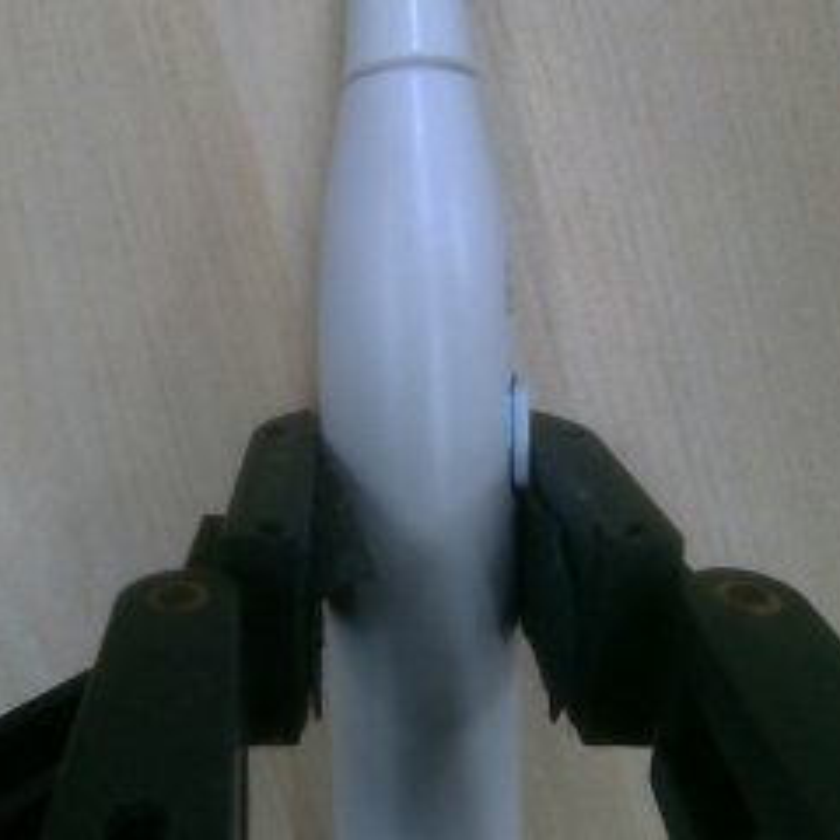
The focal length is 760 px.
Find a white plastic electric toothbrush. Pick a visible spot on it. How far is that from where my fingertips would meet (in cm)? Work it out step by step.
Where the fingertips would meet: at (405, 463), depth ~ 11.2 cm
White plastic electric toothbrush: at (414, 323), depth ~ 8.7 cm
Forward = object depth - fingertip depth = 8.7 - 11.2 = -2.5 cm
Right of the fingertips ~ -0.1 cm
Down from the fingertips ~ -1.7 cm
Distance = sqrt(forward**2 + right**2 + down**2) = sqrt((-2.5)**2 + (-0.1)**2 + (-1.7)**2) = 3.0 cm
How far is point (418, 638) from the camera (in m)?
0.09
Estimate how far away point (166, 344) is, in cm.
12.2
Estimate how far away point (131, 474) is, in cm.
12.6
